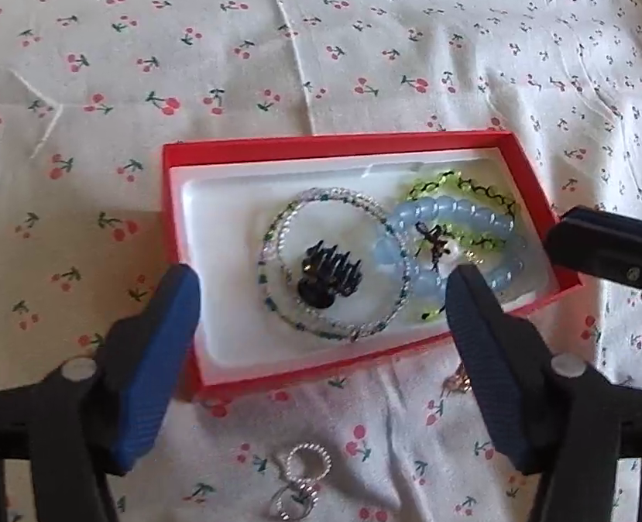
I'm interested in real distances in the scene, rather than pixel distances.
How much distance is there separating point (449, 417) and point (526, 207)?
0.373ft

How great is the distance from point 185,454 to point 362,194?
0.135 m

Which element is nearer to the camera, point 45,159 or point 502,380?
point 502,380

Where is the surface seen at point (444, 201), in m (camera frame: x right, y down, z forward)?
(0.058, -0.027, 0.219)

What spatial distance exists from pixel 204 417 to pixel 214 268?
0.066m

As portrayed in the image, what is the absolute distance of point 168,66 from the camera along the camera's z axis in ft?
0.777

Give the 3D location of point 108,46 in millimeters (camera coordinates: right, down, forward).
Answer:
(-118, -112, 223)

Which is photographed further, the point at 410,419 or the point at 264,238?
the point at 410,419

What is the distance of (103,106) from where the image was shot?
218 millimetres

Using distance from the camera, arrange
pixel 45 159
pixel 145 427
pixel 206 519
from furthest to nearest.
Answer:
pixel 45 159 > pixel 206 519 > pixel 145 427

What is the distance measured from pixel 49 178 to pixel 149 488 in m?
0.143

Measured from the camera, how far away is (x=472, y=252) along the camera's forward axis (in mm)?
219

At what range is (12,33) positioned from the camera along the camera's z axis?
0.198 meters

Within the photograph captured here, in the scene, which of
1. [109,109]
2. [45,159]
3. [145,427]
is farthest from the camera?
[109,109]

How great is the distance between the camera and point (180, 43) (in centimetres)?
24.1

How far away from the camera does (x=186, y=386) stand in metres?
0.193

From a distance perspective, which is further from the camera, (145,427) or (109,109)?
(109,109)

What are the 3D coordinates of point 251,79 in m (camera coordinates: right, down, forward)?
(-0.040, -0.101, 0.252)

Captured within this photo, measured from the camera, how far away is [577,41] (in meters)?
0.362

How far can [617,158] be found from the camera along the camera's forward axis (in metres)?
0.322

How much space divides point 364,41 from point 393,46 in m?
0.022

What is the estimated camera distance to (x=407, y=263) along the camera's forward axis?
7.82 inches
